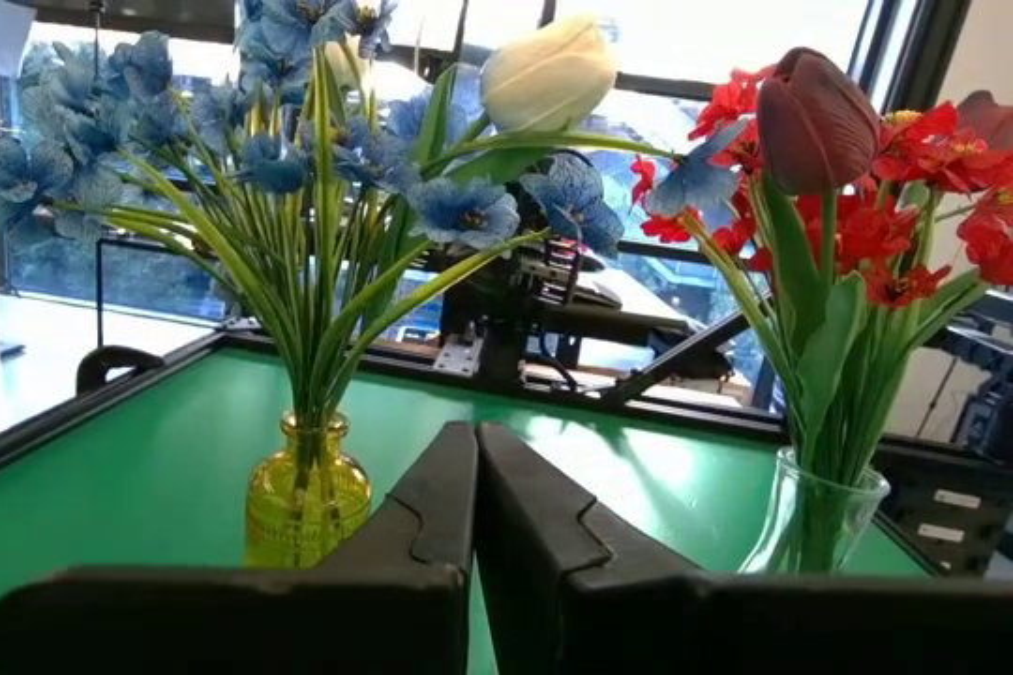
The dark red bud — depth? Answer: 18.7 cm
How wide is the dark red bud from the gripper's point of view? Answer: 3.7 cm
